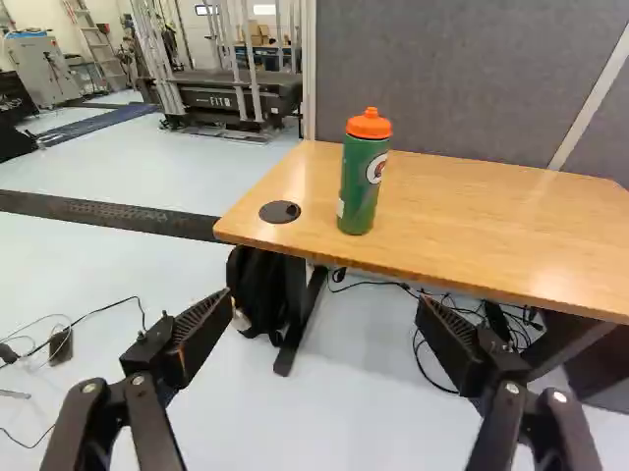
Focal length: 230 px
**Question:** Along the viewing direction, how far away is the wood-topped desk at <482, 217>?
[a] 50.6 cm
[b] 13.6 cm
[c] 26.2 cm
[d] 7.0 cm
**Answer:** a

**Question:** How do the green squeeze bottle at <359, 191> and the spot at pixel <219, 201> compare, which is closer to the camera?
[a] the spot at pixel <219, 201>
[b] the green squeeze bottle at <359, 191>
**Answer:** b

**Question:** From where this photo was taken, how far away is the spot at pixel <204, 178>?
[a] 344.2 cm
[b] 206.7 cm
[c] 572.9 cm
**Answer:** b

